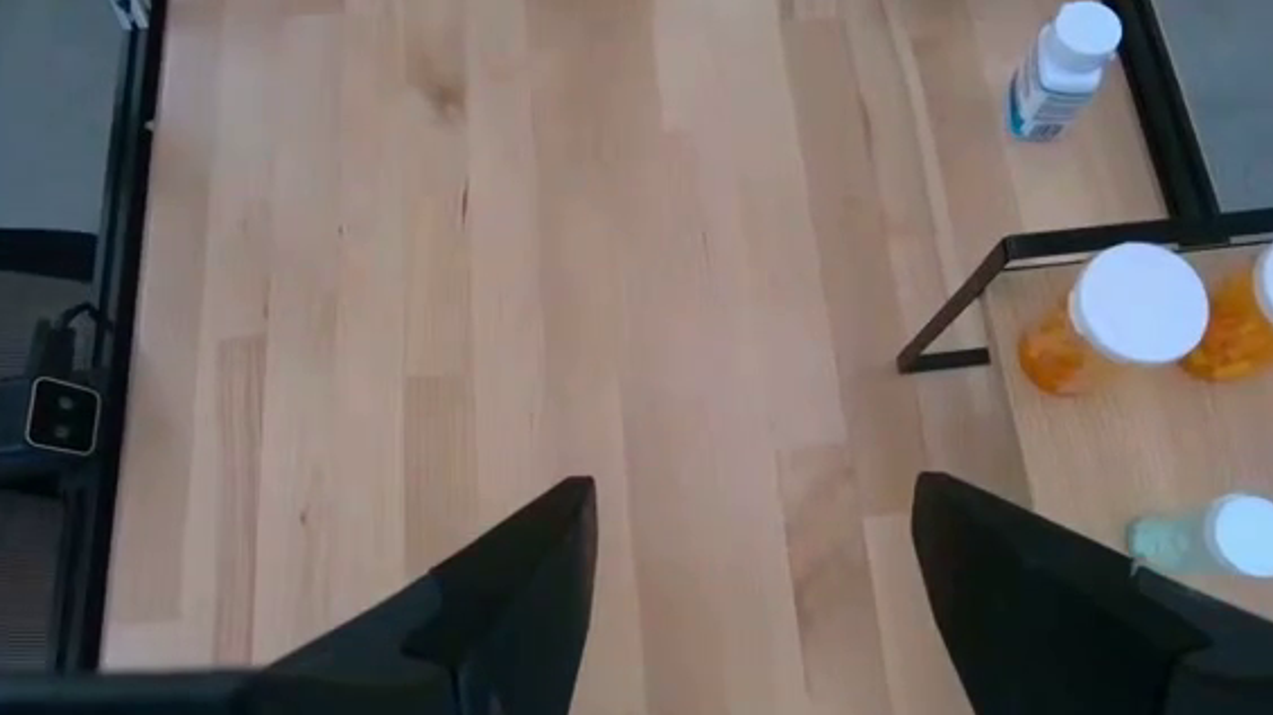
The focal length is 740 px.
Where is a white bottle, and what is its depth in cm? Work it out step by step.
Pixel: (1059, 73)
Opposite edges: (1030, 52), (1094, 91)
Size in the image = √((1094 - 1030)² + (91 - 52)²) = 75 px
True size ≈ 4.7 cm
Distance = focal length × true size / size in the image = 740 × 4.7 / 75 = 46.4 cm
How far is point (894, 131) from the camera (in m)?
0.519
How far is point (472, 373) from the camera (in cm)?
48.4
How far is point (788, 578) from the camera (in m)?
0.444
